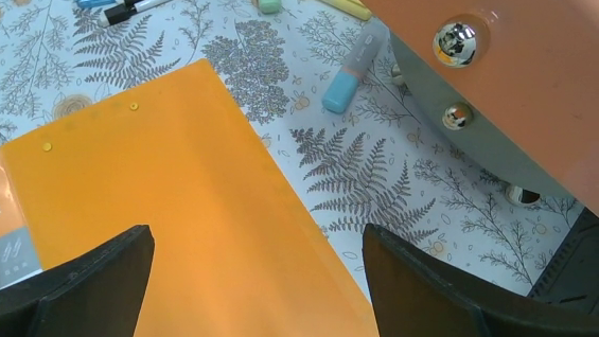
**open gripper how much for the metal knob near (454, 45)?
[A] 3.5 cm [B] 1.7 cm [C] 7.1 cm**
[B]

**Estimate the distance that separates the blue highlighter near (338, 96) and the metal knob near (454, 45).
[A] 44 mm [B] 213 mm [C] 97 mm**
[B]

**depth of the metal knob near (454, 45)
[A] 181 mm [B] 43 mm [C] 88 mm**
[A]

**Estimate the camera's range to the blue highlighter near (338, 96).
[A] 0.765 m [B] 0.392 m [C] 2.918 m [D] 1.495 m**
[B]

